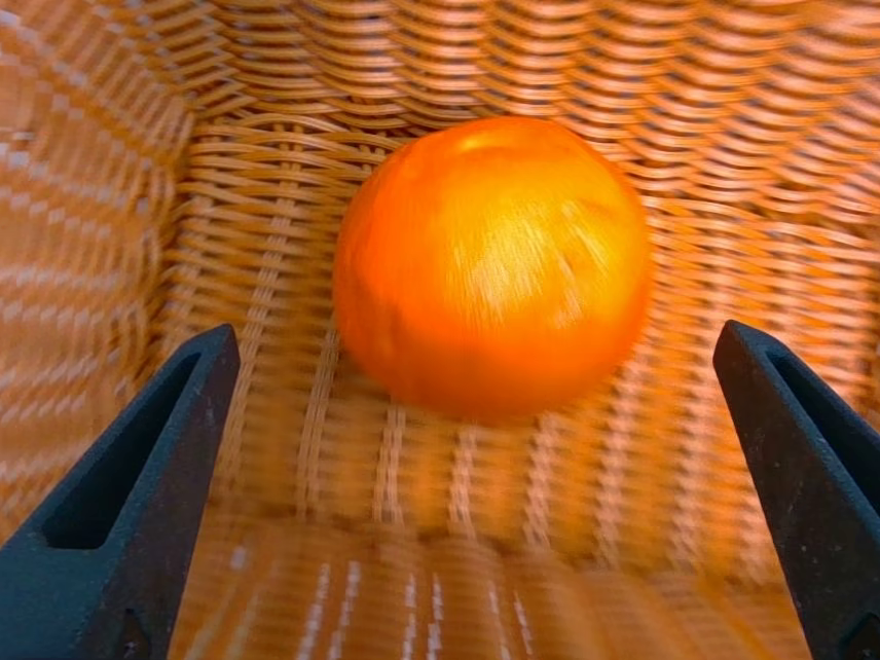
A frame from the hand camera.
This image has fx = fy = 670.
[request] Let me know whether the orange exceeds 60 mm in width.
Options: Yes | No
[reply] Yes
